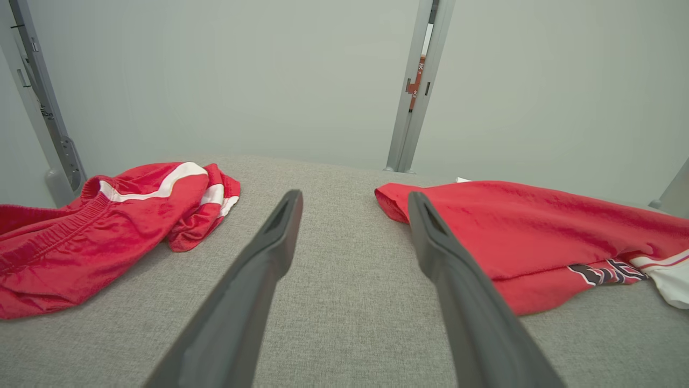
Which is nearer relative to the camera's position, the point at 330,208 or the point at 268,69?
the point at 330,208

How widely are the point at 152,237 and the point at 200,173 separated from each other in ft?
0.34

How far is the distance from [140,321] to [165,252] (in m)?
0.07

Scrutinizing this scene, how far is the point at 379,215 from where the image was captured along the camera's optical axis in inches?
13.35

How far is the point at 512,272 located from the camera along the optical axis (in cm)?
24.4

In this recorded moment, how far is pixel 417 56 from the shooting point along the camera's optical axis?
666 mm

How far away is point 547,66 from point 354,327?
0.82m

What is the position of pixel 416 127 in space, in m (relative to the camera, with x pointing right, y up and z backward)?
(0.209, 0.165, -0.753)

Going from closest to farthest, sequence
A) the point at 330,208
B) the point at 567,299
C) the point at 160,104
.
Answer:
1. the point at 567,299
2. the point at 330,208
3. the point at 160,104

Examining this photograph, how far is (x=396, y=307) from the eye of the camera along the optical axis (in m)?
0.23

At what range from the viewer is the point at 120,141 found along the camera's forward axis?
0.77m

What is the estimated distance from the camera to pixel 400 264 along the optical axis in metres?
0.27

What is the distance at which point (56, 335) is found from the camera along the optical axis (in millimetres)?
176

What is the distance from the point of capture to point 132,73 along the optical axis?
0.68 metres

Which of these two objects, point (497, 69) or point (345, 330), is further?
point (497, 69)

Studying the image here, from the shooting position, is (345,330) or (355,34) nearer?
(345,330)

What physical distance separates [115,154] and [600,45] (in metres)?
1.41

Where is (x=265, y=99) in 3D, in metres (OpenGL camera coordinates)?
(-0.215, 0.233, -0.717)

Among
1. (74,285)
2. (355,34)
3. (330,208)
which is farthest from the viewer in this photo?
(355,34)

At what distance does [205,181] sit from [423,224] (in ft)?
0.97

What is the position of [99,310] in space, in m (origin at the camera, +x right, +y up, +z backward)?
(-0.192, -0.099, -0.196)

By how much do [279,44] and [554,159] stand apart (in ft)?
2.87

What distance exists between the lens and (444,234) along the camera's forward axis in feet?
0.28
